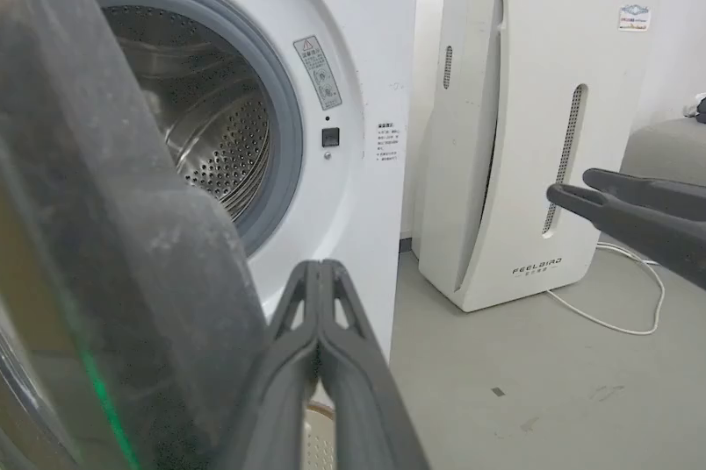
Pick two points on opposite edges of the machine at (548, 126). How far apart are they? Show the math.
Real span: about 40.9 cm
Edges: (432, 111), (627, 137)
Span in pixels = sqrt((627 - 432)^2 + (137 - 111)^2) = 197 px
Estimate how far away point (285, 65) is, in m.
0.460
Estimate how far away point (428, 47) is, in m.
1.010
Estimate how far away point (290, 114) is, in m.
0.481
